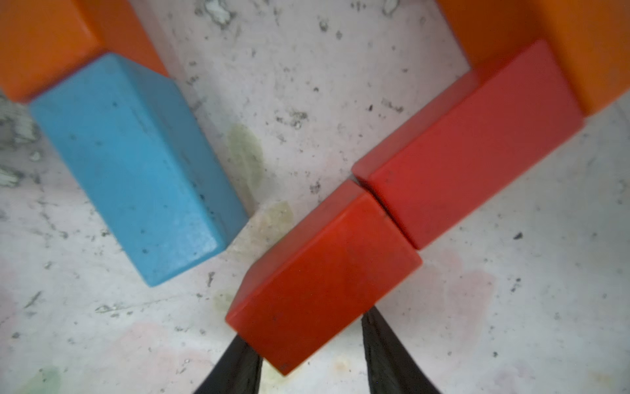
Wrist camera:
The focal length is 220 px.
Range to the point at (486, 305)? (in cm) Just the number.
10.5
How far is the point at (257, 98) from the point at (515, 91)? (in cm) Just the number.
8.2
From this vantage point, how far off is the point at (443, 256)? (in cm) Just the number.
10.0
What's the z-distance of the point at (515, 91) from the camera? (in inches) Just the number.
2.4
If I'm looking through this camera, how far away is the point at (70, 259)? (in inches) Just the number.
3.8
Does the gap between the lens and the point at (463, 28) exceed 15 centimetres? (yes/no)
No
